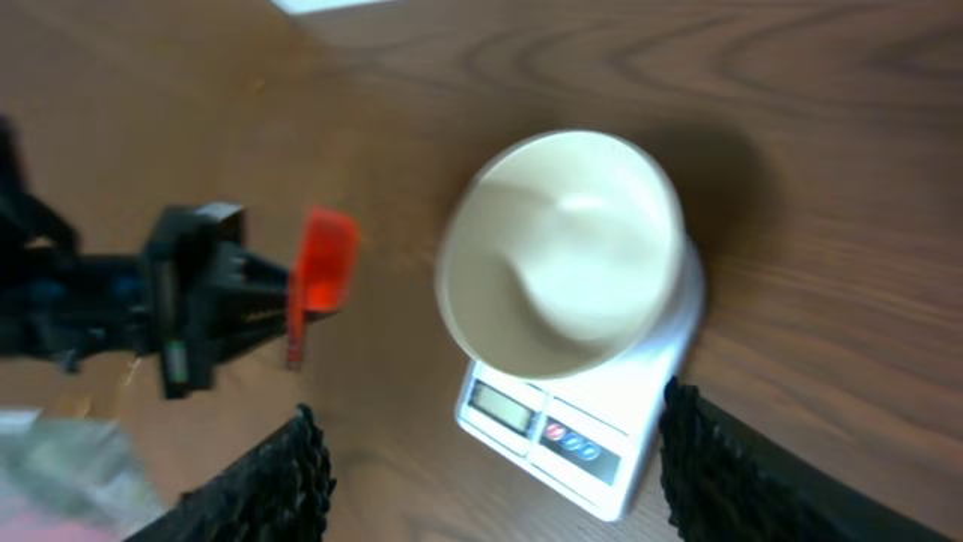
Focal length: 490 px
1. Image question: is the white rectangular digital scale at (x=569, y=426) up or down from the white bowl at (x=560, y=258)?
Down
2. Horizontally in the frame, is the hand to the right or left of the white bowl at (x=560, y=258)?
Left
3. The gripper should back off from the white rectangular digital scale at (x=569, y=426); which way should it move sideways?
Left
